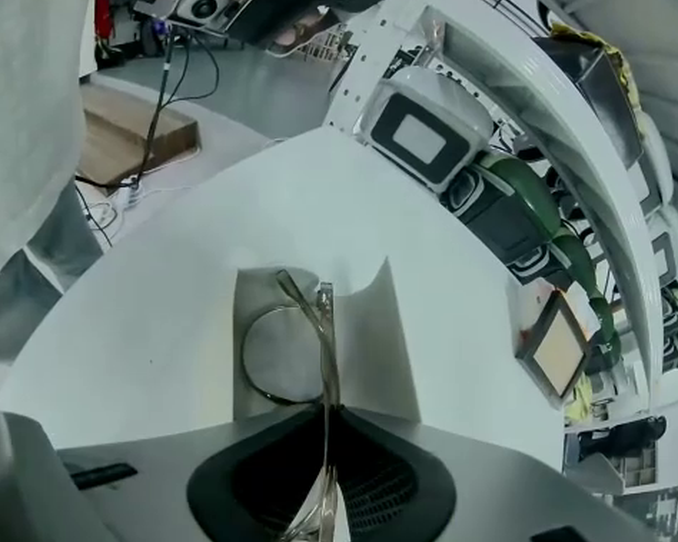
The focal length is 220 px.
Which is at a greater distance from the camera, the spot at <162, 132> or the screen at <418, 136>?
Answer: spot at <162, 132>
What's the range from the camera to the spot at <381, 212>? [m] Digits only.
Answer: 0.235
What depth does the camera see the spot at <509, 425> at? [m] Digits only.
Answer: 0.160
